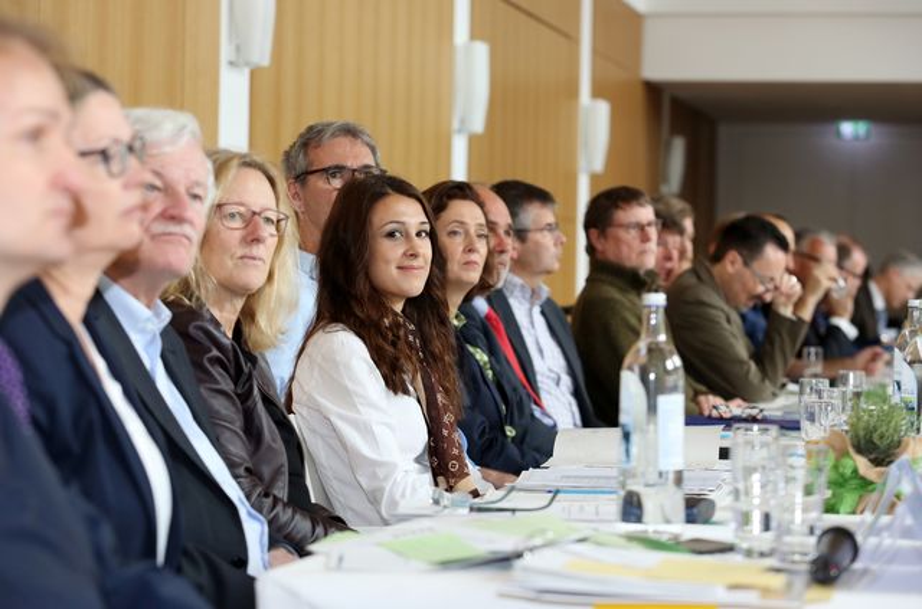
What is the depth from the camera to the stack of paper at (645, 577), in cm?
189.0
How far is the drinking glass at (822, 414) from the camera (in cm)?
345.9
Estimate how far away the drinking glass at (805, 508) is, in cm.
220.1
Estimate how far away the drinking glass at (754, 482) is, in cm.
218.2
